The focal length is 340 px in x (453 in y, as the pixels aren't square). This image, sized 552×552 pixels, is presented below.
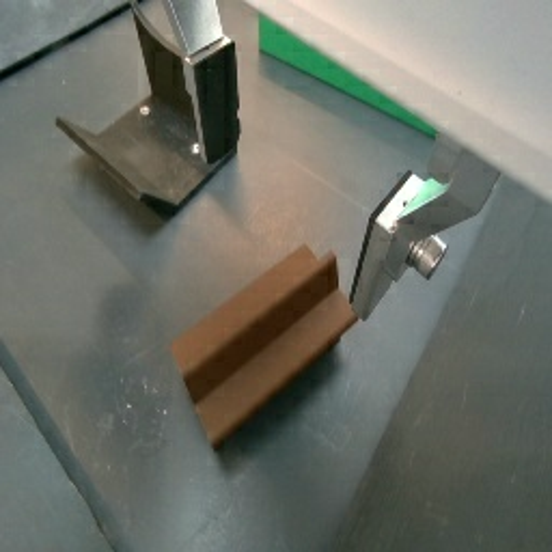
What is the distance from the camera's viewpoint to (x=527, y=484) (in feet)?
0.42

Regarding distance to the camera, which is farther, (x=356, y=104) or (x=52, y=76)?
(x=52, y=76)

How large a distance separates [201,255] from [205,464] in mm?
120

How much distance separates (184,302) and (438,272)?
0.629ft

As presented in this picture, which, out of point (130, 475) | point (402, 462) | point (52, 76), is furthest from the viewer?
point (52, 76)

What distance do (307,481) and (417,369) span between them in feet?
0.28

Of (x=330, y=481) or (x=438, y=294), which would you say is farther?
(x=438, y=294)

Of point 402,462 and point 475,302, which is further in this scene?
point 475,302

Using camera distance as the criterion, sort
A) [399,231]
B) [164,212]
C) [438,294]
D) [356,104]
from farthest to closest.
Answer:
[356,104]
[164,212]
[438,294]
[399,231]

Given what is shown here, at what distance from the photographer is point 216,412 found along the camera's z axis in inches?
6.86

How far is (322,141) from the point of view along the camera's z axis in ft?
1.08

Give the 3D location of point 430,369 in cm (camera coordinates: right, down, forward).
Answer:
(9.6, 4.2, 20.1)

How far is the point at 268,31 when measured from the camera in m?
0.39

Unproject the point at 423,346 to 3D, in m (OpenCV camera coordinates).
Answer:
(0.104, 0.036, 0.226)

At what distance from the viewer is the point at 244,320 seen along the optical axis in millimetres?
180

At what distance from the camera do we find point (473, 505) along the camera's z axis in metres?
0.14

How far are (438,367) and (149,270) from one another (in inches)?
8.19

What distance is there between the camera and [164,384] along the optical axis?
0.22 metres

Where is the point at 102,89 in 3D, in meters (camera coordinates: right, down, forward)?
(-0.191, -0.160, 0.381)

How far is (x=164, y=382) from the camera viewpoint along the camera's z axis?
0.22 m

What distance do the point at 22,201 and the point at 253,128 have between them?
8.63 inches

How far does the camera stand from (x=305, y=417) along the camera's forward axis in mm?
207

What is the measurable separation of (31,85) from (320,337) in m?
0.41
